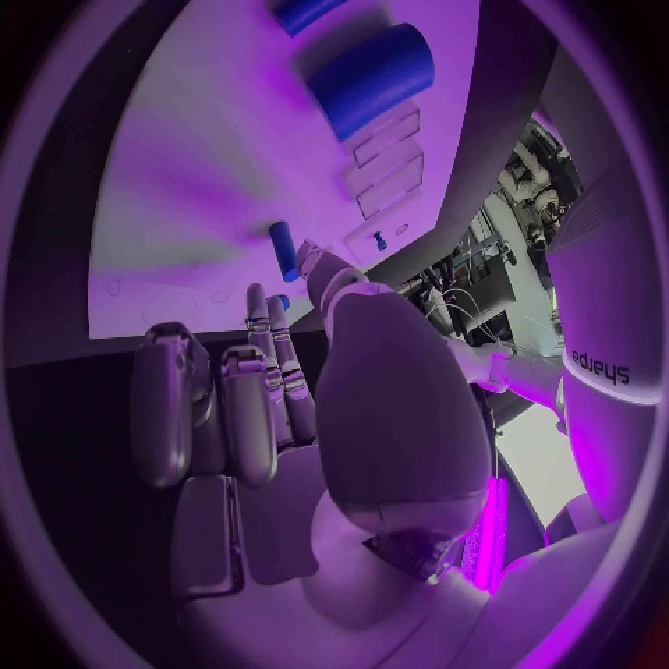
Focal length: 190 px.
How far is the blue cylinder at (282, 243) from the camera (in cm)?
13.5
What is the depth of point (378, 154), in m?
0.114
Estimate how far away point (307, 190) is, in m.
0.135
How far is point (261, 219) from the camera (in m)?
0.139
